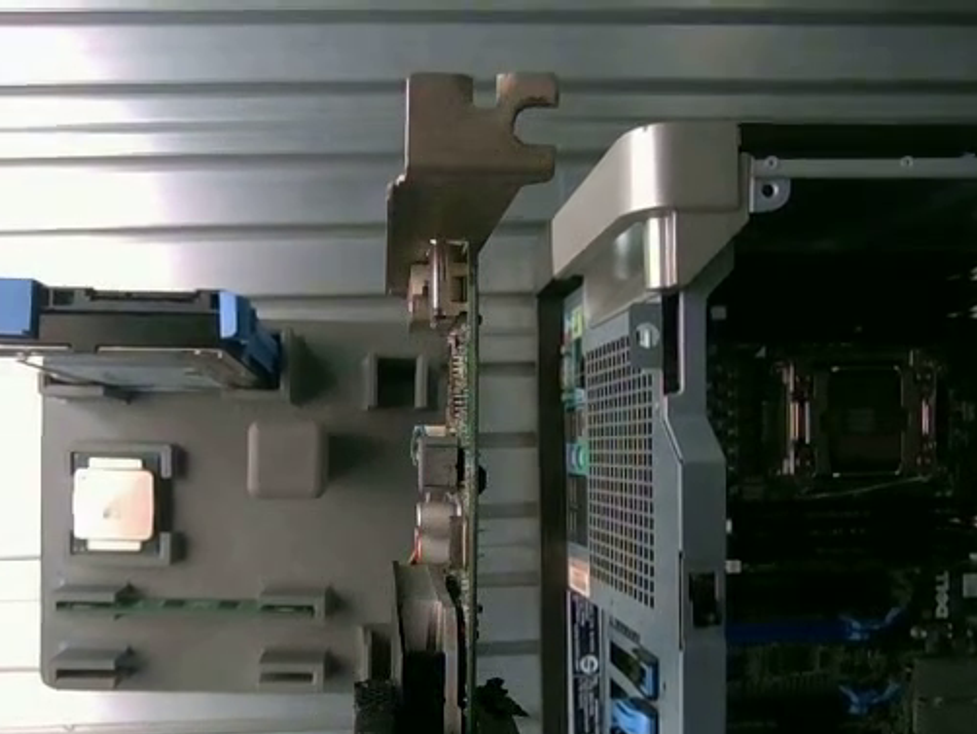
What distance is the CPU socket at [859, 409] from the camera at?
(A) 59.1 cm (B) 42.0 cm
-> B
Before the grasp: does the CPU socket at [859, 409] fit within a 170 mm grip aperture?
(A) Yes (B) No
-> A
